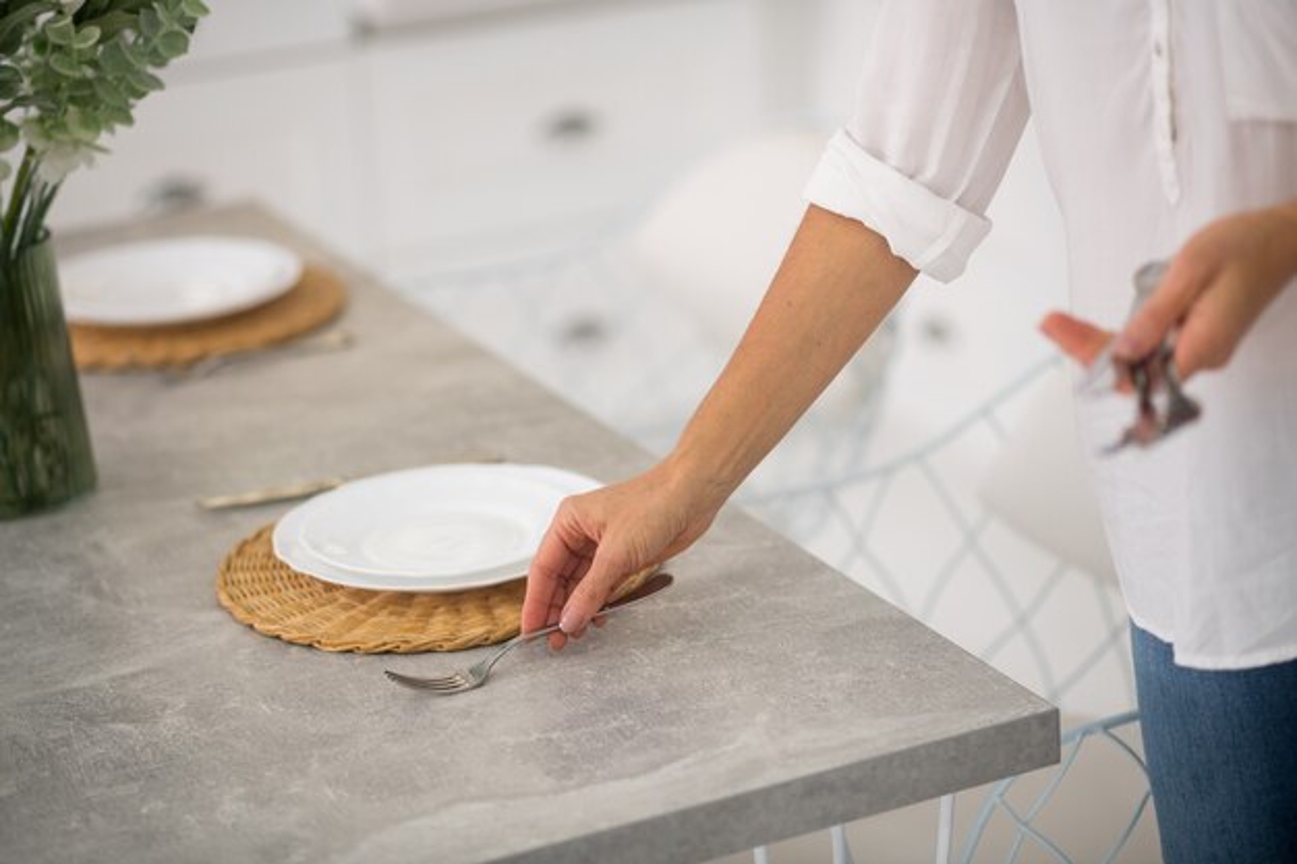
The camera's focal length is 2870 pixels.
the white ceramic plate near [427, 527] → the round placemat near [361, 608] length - 0.14m
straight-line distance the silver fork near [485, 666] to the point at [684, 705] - 0.16m
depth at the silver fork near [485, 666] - 2.04m
